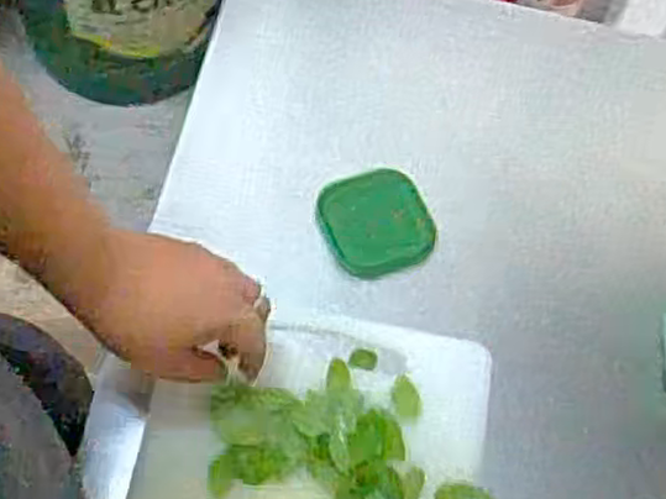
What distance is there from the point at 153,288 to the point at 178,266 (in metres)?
0.021

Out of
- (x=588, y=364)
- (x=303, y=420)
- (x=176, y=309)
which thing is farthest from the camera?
(x=588, y=364)

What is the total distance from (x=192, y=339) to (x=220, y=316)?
0.075 feet

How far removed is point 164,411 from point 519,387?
0.278m

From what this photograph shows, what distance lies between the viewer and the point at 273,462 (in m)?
0.612

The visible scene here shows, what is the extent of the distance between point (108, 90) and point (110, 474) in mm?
1045

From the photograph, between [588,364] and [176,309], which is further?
[588,364]

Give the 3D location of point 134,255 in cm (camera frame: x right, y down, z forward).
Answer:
(-12.2, 0.3, 53.3)

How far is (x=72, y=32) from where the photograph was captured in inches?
54.25

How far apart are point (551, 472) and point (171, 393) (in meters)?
0.295

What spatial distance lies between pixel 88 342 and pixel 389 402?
0.223 m

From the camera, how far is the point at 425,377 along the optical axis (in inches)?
25.84

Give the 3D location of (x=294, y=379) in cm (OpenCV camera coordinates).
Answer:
(-2.8, 9.5, 63.6)

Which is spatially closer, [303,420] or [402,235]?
[303,420]

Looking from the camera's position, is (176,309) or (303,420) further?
(303,420)

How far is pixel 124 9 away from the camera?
1.347 meters

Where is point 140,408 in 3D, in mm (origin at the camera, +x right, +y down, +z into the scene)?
(-135, 111, 611)

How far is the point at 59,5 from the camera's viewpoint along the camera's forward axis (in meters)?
1.337

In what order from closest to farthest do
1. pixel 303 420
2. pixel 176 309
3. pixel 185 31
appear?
pixel 176 309 → pixel 303 420 → pixel 185 31

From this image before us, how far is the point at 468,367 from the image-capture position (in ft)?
2.159

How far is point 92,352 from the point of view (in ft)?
1.744

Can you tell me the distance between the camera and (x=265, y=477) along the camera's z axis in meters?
0.608

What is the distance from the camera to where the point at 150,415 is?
0.613 meters
